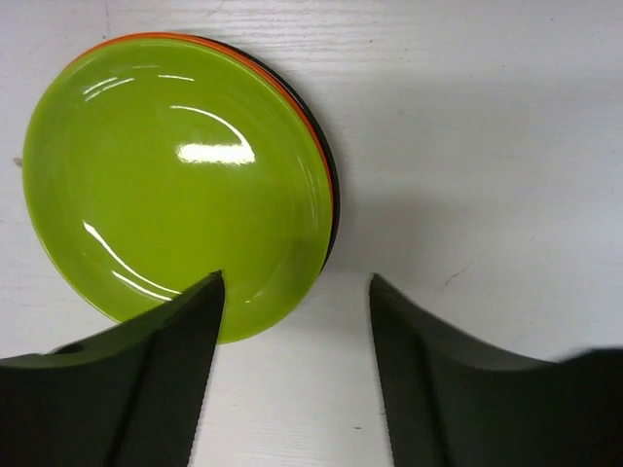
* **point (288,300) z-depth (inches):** 7.8
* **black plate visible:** Yes
